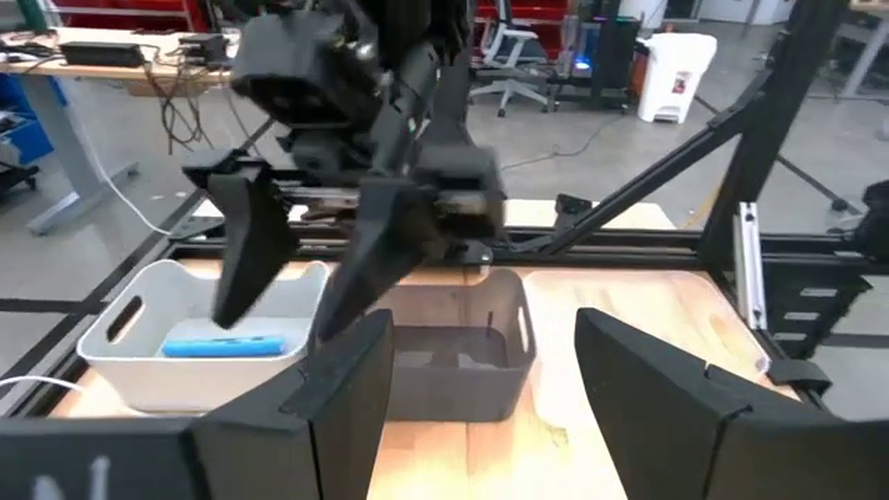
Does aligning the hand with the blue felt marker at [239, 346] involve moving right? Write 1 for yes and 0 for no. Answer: 0
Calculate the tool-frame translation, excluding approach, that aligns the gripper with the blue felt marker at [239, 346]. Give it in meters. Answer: Go 0.223 meters left and 0.188 meters down.
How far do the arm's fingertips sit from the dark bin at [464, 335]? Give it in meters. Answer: The dark bin at [464, 335] is 0.403 meters away.
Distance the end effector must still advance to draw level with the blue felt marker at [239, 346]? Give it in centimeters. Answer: Roughly 29.8 centimeters.
